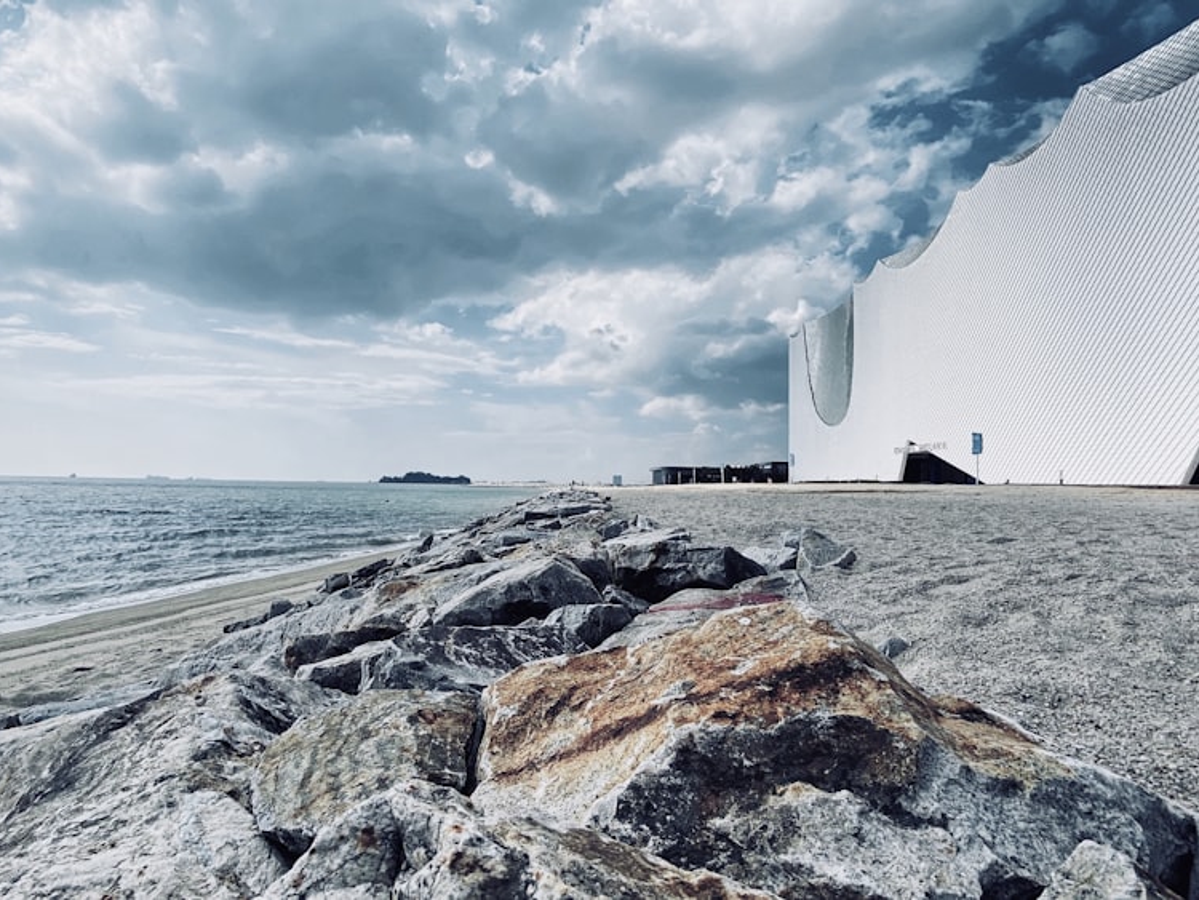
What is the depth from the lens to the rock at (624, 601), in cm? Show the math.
Edges: (603, 589), (647, 612)
Actual size across the line of sight ≈ 37.2 cm
Size in the image = √((647 − 603)² + (612 − 589)²) = 50 px
Focal length ≈ 730 px
Depth = focal length × actual size / size in the image = 730 × 37.2 / 50 = 543.1 cm
